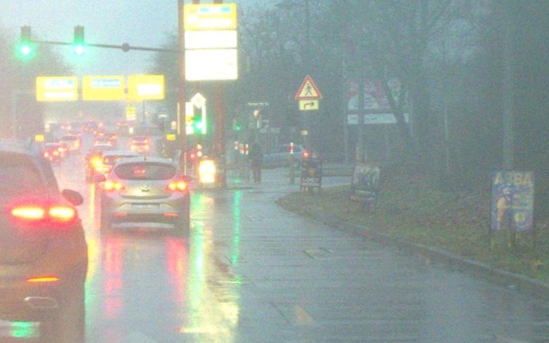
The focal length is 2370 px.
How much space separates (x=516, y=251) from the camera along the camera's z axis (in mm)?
33768

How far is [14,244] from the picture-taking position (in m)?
16.9

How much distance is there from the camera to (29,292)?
17.0m

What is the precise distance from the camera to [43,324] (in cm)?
1693

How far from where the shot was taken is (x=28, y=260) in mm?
16948

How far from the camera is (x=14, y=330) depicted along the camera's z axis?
16885 mm

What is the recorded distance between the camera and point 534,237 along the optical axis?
34.2 m

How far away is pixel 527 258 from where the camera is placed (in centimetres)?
3120
